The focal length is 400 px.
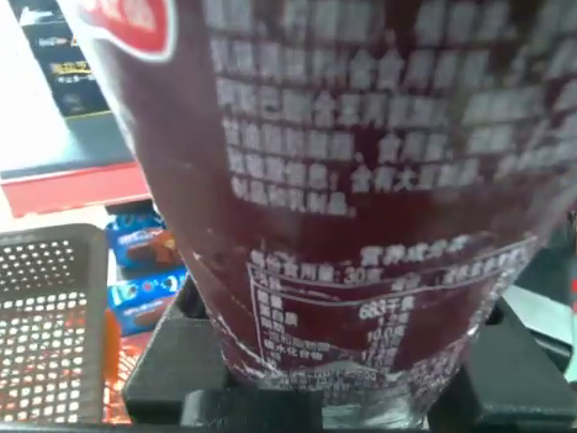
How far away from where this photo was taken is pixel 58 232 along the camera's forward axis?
1.346 ft

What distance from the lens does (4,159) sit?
393mm

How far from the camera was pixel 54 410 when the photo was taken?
1.258 ft

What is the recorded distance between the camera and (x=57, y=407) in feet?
1.26

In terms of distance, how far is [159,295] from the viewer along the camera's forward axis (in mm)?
646
